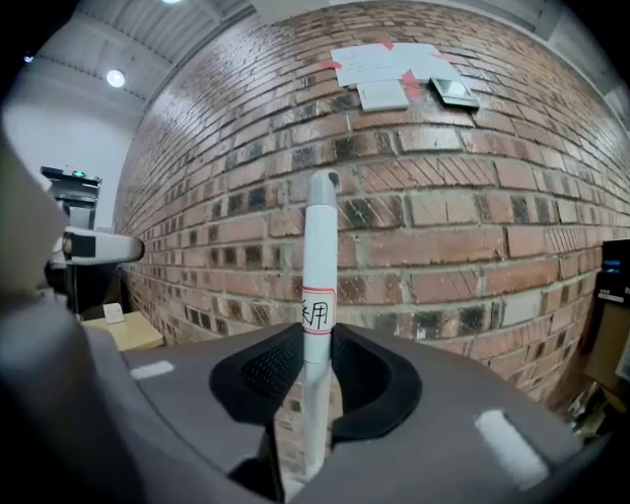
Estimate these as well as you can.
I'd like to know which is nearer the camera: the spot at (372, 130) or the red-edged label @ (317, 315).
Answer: the red-edged label @ (317, 315)
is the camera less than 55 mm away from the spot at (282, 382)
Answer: no
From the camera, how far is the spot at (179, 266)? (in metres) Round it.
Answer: 0.41 m
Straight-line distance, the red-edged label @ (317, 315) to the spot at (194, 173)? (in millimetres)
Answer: 564 mm
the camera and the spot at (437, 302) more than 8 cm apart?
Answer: yes
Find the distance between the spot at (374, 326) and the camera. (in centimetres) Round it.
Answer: 22 cm
